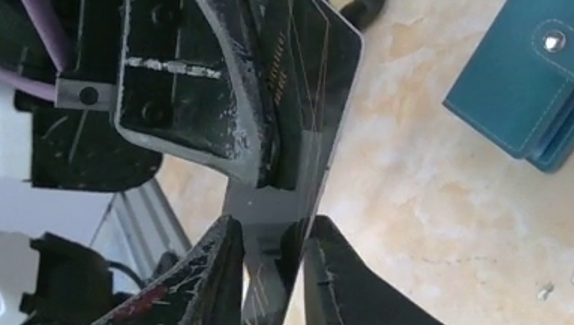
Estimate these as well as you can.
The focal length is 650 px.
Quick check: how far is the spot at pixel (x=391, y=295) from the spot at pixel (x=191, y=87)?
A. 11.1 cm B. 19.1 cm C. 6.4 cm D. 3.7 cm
A. 11.1 cm
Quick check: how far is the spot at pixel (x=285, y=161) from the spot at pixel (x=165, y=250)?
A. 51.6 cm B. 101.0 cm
A. 51.6 cm
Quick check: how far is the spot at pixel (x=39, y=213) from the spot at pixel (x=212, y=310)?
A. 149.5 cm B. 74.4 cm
B. 74.4 cm
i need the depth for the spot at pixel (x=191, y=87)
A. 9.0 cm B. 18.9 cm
B. 18.9 cm
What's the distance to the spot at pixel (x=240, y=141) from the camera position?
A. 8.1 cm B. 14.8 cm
B. 14.8 cm
